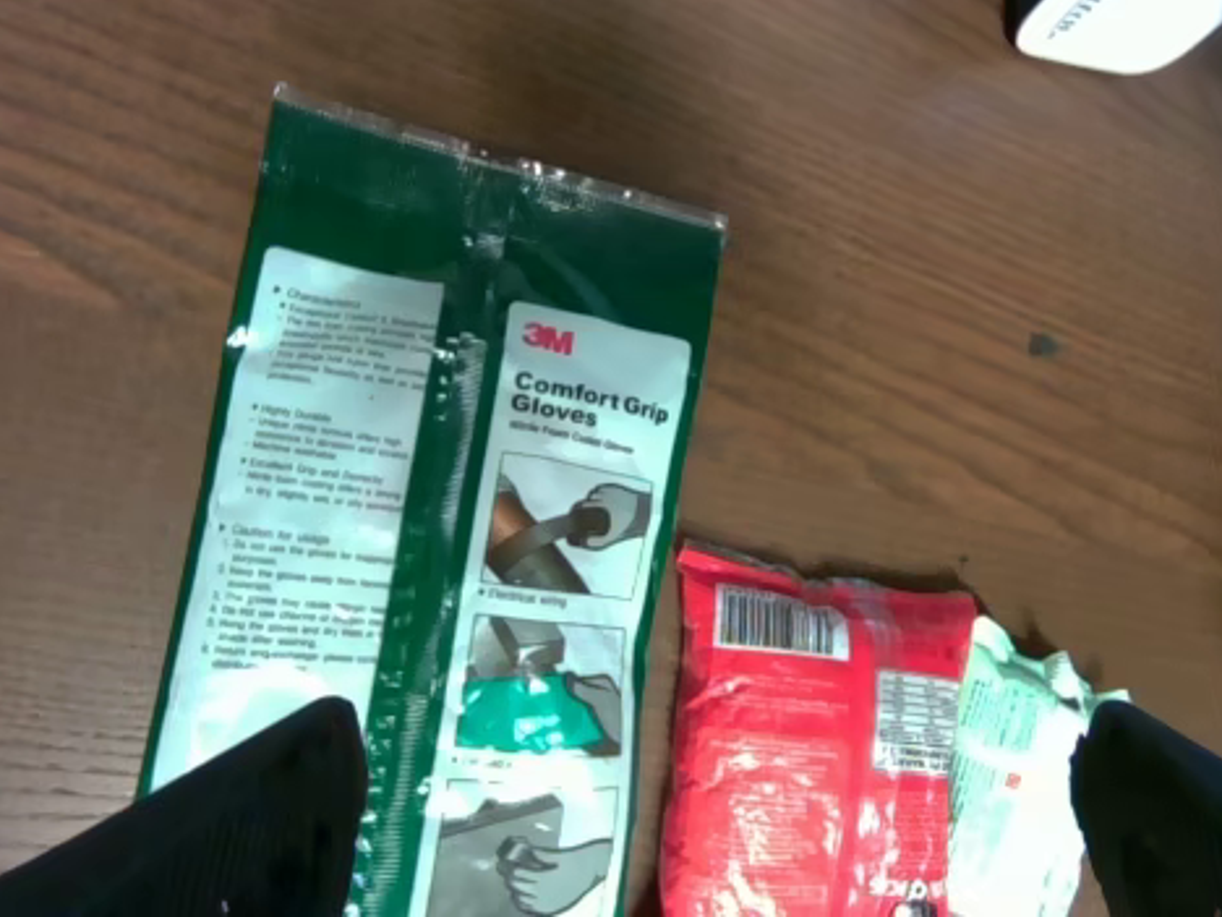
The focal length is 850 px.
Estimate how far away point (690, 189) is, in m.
0.300
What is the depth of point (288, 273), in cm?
23.8
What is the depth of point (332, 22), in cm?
26.0
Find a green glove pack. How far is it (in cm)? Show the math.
Pixel: (473, 312)
Edges: (203, 479), (662, 566)
Size in pixels = √((662 − 203)² + (566 − 479)²) = 467 px
Physical size ≈ 13.2 cm
Depth = focal length × physical size / size in pixels = 850 × 13.2 / 467 = 24.0 cm
